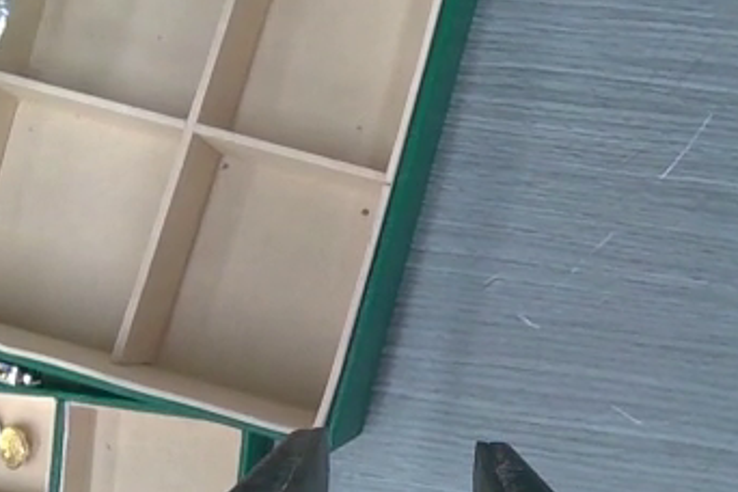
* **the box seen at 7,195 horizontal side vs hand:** left
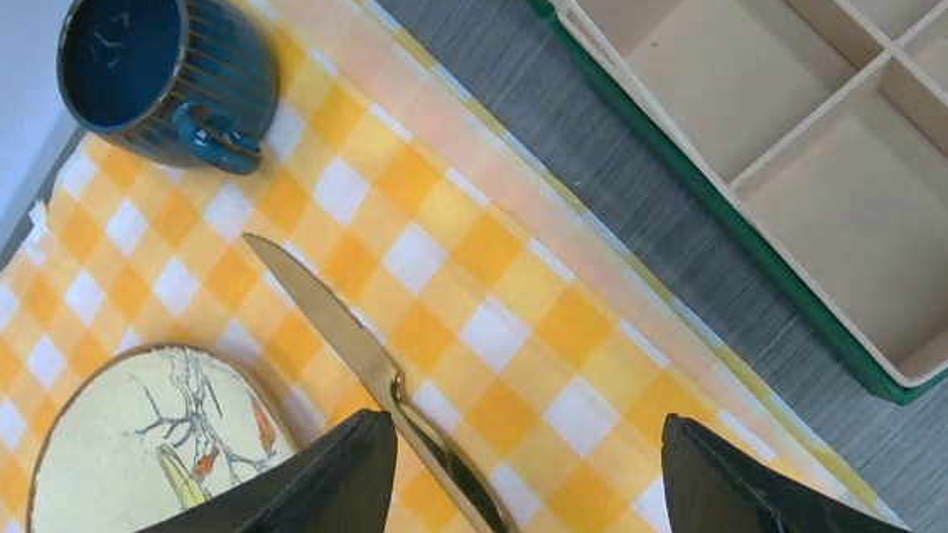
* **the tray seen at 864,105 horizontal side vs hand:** right
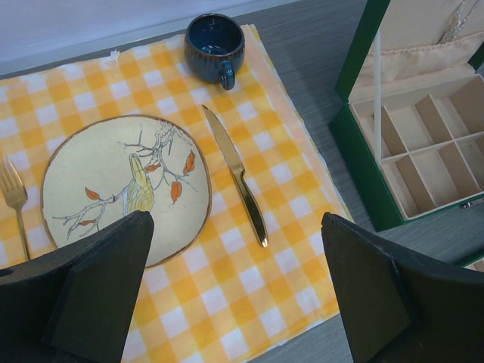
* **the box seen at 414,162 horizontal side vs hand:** right
